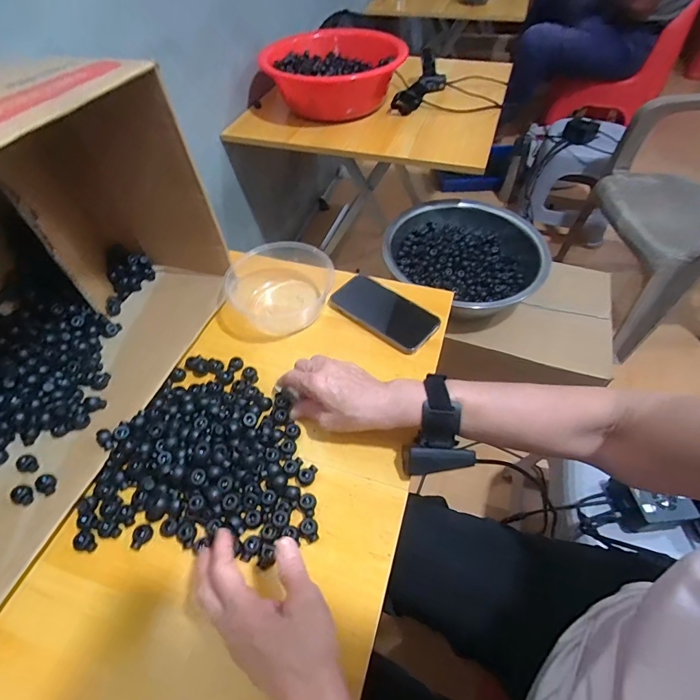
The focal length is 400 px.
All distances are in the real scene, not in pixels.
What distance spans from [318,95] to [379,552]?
2.945 ft

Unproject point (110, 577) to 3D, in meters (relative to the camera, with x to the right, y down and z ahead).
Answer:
(-0.221, 0.210, 0.373)

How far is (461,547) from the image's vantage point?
424 millimetres

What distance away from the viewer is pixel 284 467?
16.56 inches

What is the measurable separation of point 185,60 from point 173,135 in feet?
1.986

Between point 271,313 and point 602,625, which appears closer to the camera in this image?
point 602,625

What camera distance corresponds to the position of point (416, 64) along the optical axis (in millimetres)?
1064

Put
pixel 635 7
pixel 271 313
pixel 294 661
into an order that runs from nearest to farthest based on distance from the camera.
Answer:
pixel 294 661, pixel 271 313, pixel 635 7

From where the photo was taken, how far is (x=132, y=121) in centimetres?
43.2

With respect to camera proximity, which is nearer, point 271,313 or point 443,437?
point 443,437

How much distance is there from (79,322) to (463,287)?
658 mm

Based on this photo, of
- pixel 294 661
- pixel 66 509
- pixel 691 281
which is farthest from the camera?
pixel 691 281

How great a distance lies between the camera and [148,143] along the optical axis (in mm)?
449

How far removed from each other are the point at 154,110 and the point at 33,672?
1.709ft

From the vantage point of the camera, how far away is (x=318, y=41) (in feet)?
3.272

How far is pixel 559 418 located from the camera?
35.7cm

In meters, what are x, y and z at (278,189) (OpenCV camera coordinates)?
(-0.262, -0.588, 1.474)

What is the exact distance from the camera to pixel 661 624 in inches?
9.06

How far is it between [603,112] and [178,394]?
1936mm

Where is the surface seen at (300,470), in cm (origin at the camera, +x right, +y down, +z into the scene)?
(-5.2, 12.6, 42.1)

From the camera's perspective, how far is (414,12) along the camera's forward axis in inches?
62.46

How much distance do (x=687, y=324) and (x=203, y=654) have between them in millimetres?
1480
